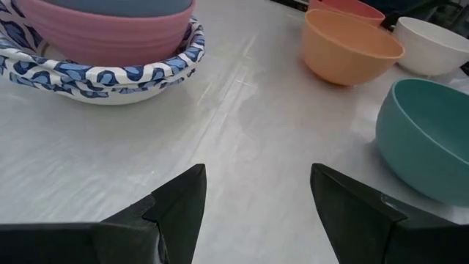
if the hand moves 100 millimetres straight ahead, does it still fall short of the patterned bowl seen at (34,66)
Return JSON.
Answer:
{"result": false}
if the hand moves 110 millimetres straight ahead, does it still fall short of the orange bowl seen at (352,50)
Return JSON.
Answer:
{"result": true}
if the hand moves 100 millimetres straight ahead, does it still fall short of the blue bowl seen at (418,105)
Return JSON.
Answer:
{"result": true}
